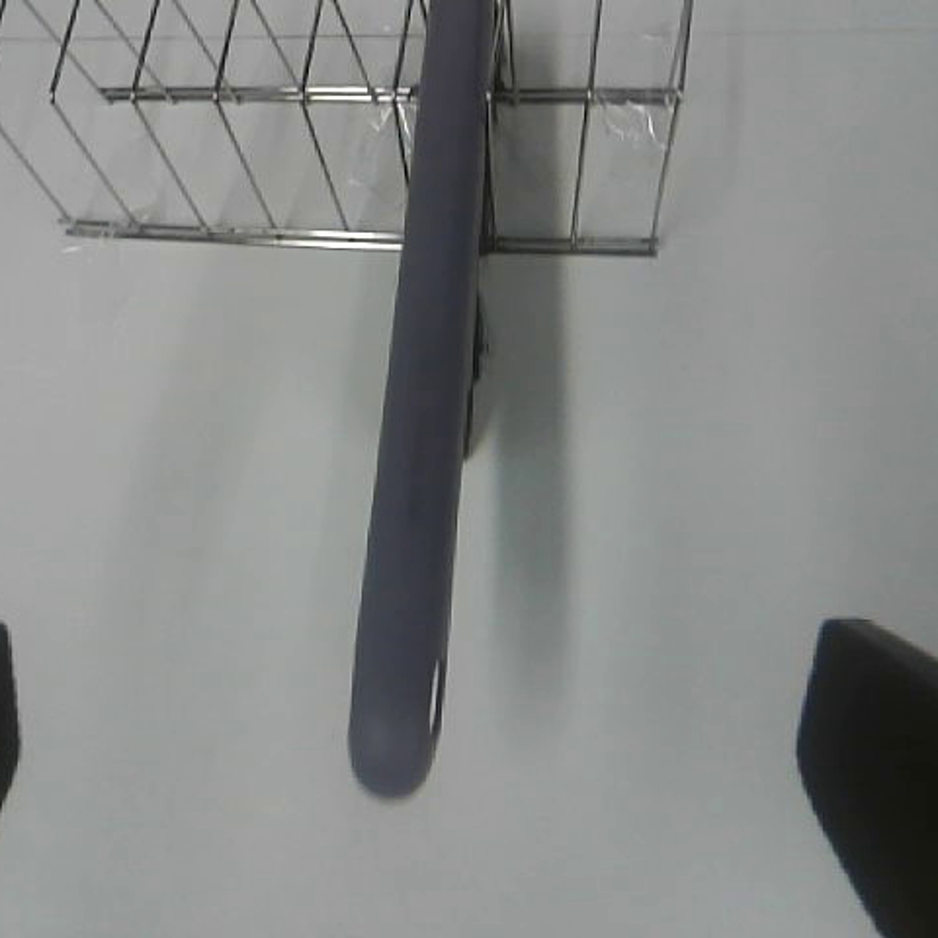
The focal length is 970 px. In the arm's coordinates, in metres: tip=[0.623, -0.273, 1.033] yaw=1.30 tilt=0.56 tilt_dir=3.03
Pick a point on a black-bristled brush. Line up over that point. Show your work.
Black-bristled brush: at (421, 450)
Where the gripper would land: (465, 643)
Gap right in the image ≈ -0.009 m
Gap up in the image ≈ 0.059 m
Image right, in the arm's axes = (cos(yaw), sin(yaw)) = (cos(1.30), sin(1.30)) = (0.267, 0.964)
Image up, in the arm's axes = (-sin(yaw), cos(yaw)) = (-0.964, 0.267)
Move = gap right × image right + gap up × image up = -0.009 × (0.267, 0.964) + 0.059 × (-0.964, 0.267) = (-0.059, 0.007) m
Goal = tip + move = (0.623, -0.273) + (-0.059, 0.007) = (0.564, -0.266) m
Distance to move = √((-0.059)² + 0.007²) = 0.059 m
Lined up before moving (within 0.02 m)? 0.059 ≥ 0.02, so no
